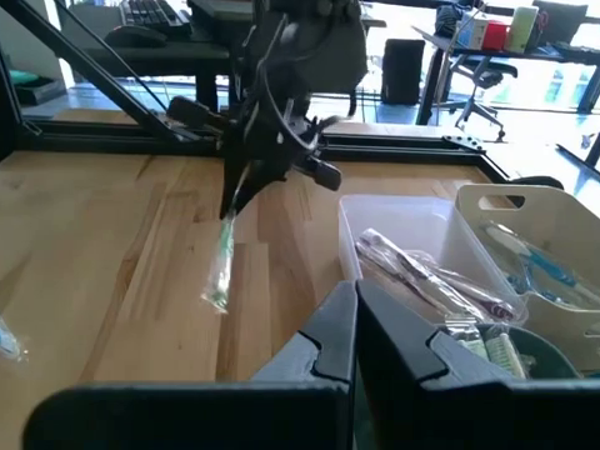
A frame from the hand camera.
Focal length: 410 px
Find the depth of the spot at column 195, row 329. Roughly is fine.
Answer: 35 cm
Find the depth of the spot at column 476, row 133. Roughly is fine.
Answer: 321 cm
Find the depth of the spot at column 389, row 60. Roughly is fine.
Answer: 315 cm
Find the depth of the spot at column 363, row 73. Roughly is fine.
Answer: 32 cm
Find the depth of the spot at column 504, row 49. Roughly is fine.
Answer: 207 cm
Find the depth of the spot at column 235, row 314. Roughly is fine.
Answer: 37 cm
